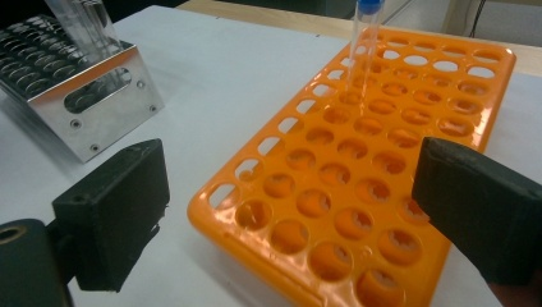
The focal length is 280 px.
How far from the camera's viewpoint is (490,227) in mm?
66

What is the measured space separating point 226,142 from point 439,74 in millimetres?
181

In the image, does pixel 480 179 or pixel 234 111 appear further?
pixel 234 111

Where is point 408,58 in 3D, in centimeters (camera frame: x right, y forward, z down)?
(11.5, 23.0, -7.9)

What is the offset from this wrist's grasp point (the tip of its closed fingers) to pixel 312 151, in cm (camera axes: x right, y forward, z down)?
(1.7, 5.8, -0.8)

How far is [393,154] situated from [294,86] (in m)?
0.17

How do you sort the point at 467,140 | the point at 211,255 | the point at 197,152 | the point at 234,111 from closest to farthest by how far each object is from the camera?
the point at 467,140, the point at 211,255, the point at 197,152, the point at 234,111

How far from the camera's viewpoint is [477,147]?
0.15m

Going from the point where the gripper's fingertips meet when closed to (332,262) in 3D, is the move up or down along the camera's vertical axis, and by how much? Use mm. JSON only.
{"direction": "down", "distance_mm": 43}

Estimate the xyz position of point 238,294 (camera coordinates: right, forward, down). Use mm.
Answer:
(-19, 167, 85)

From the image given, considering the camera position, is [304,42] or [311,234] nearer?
[311,234]

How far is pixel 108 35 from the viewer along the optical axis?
259 mm

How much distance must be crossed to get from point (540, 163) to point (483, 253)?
0.638 ft

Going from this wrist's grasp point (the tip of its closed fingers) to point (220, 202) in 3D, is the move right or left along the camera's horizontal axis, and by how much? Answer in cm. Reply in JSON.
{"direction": "left", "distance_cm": 3.8}

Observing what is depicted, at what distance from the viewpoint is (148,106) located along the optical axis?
0.981ft

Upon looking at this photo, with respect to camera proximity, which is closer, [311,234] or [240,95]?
[311,234]

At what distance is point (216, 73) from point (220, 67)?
0.051 ft

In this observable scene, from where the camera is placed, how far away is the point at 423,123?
0.17 m

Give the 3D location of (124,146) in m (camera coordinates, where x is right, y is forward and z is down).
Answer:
(-0.147, 0.278, -0.007)

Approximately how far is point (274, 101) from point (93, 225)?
0.805 ft

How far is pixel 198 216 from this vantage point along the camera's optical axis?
0.496 ft

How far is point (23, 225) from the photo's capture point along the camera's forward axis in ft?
0.20

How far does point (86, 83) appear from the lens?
9.54 inches

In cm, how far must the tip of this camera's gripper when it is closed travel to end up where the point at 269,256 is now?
4.6

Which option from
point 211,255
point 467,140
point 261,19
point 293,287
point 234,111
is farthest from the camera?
point 261,19

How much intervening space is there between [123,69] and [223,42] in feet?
0.57

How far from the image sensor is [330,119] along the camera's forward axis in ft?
0.62
